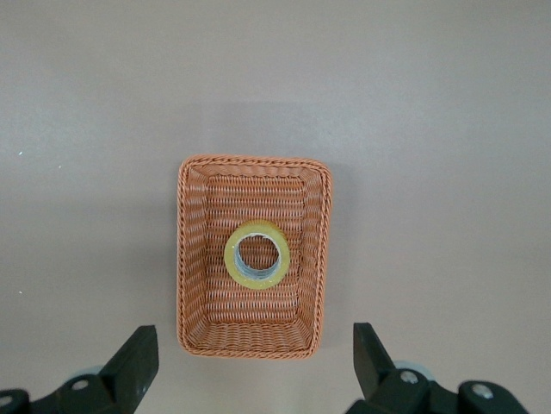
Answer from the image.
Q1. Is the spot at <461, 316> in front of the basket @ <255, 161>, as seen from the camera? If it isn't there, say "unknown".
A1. No

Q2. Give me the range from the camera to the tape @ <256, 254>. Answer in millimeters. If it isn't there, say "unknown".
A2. From the viewpoint of this photo, the tape @ <256, 254> is 598 mm away.

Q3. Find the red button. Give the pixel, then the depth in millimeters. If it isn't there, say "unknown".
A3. unknown

